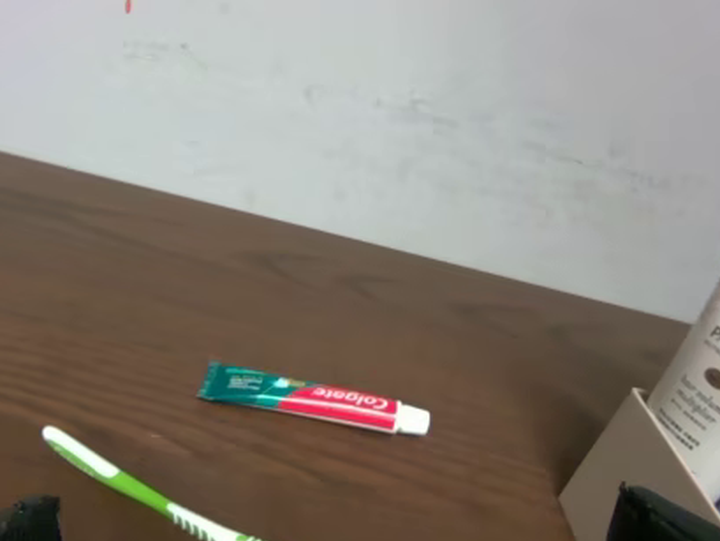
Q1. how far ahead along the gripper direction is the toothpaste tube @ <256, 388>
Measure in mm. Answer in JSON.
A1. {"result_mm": 235}

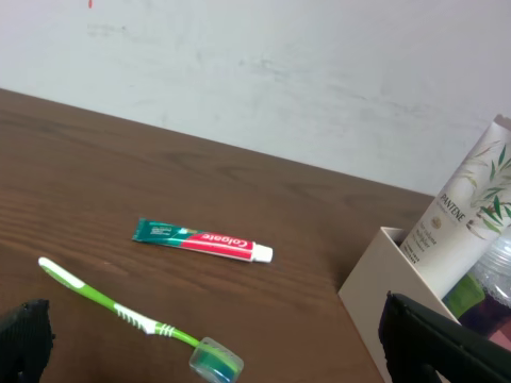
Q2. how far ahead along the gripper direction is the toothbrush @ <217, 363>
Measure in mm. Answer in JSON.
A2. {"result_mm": 100}

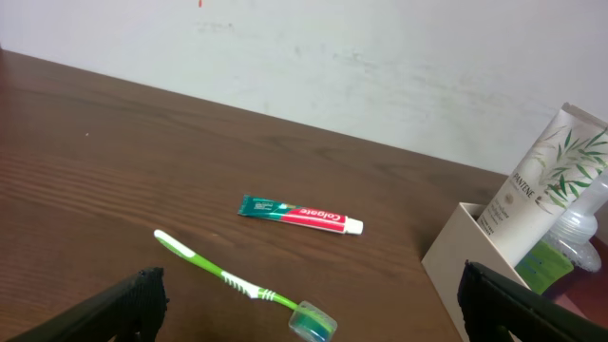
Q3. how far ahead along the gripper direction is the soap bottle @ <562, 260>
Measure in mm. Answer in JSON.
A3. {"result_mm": 128}

